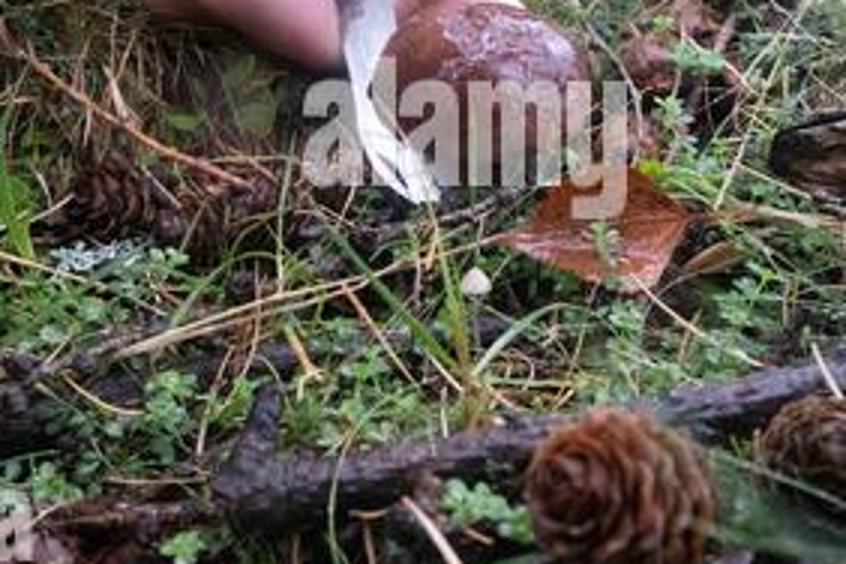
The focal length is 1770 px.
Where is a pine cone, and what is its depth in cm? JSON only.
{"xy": [619, 502], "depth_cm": 35.6}
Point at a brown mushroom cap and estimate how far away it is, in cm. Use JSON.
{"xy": [484, 61], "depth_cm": 49.7}
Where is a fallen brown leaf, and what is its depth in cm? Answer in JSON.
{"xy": [610, 238], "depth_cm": 47.9}
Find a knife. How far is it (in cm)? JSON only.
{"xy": [367, 46], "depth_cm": 51.9}
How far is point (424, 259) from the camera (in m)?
0.48
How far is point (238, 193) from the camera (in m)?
0.51
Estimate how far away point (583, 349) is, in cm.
46.4
